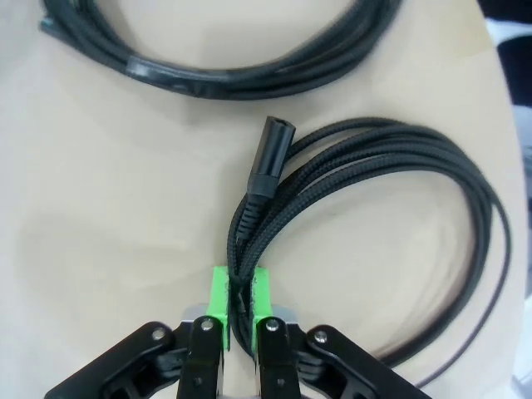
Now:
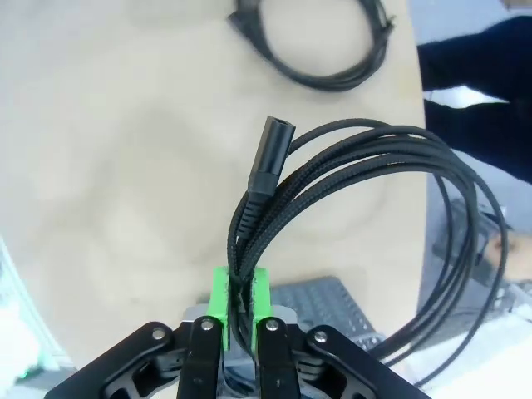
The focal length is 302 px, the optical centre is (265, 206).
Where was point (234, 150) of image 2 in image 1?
[154, 281]
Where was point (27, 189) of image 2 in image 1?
out of view
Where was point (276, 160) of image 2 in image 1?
moved
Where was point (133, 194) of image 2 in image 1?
[60, 360]
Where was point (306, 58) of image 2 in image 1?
[221, 40]
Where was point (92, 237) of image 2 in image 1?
out of view
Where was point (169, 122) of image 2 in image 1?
[41, 261]
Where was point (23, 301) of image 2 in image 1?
out of view
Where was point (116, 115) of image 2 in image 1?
out of view
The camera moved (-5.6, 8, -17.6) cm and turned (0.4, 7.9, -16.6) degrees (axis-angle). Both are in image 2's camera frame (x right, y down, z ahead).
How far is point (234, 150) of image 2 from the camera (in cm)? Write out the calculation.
Same point in image 1: (154, 281)
Lens distortion: too large to triangulate
Depth by eye ~ 31.7 cm
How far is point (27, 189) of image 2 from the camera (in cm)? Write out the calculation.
Same point in image 1: out of view, so can't triangulate
Depth by eye ~ 30.3 cm
